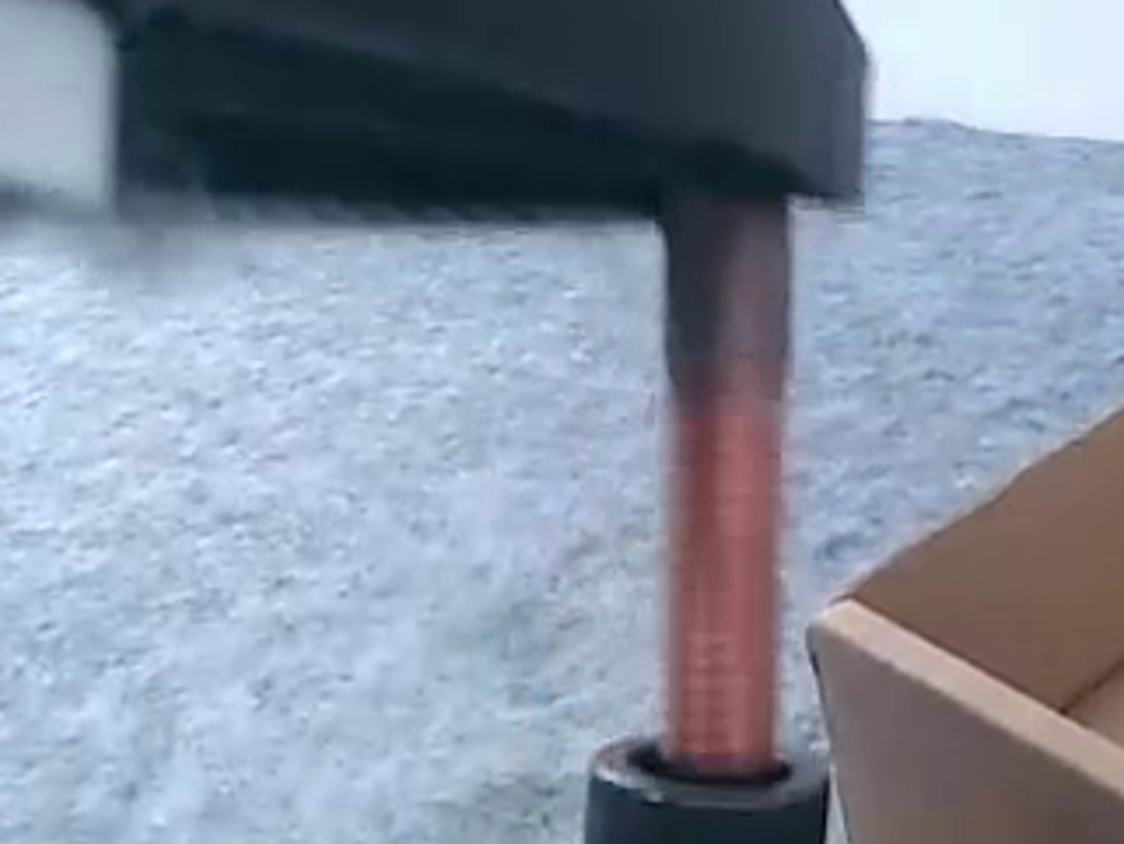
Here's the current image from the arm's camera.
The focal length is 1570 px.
Prompt: Can you estimate how long the copper bolt seen at x=726, y=243 is? Reply in plain English.
Response: My estimate is 4.0cm.

